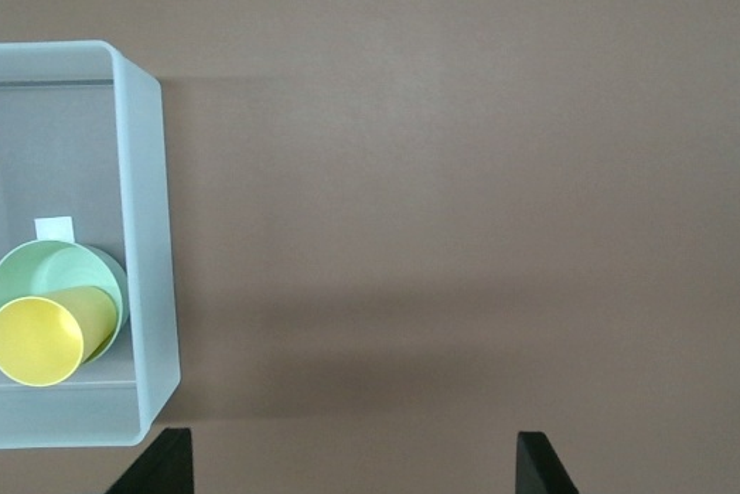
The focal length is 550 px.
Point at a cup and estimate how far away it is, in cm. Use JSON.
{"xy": [36, 340], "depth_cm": 45.2}
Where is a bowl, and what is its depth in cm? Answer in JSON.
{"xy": [33, 278], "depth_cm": 52.5}
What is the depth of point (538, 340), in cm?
54.4
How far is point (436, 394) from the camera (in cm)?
54.9
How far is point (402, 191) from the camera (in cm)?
52.5
